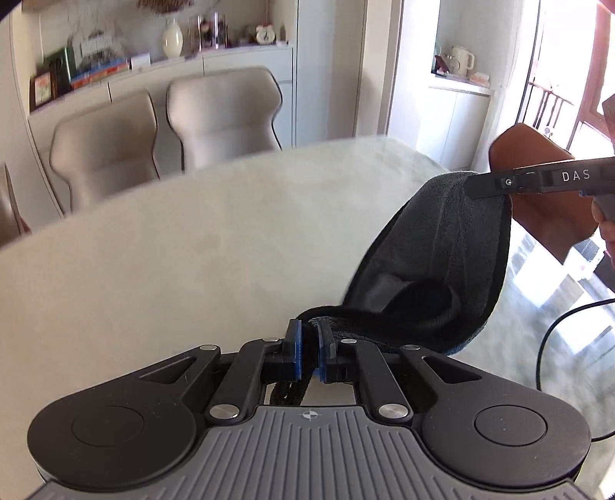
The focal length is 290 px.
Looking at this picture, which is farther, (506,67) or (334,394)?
(506,67)

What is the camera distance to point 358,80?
134.6 cm

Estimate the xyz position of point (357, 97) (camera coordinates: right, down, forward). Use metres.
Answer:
(0.272, -0.910, 1.417)

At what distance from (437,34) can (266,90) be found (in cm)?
174.8

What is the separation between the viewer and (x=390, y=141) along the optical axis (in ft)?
2.392

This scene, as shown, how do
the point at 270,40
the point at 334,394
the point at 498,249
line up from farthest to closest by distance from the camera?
1. the point at 270,40
2. the point at 334,394
3. the point at 498,249

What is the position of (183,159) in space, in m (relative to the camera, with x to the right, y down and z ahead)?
(-0.496, -0.397, 1.014)

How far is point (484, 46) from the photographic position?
1.480 metres

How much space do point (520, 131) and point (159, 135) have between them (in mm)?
1408

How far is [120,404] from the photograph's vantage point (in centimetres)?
5.5

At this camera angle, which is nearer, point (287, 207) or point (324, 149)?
point (287, 207)

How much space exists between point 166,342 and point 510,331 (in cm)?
45.5

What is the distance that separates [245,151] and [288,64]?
0.507 m

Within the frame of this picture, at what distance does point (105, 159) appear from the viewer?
2.759 ft

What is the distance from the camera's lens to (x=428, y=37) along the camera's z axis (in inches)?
40.34

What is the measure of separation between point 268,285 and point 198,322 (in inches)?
4.00

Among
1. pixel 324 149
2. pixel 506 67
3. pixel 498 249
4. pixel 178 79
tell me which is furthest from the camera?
pixel 506 67

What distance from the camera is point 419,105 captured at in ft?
4.315

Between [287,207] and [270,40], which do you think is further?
[270,40]

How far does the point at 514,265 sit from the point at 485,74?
220.6 centimetres

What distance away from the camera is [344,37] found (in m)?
1.126

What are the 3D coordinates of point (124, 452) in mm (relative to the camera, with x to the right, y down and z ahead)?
(-38, 40, 40)

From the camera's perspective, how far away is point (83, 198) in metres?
0.854
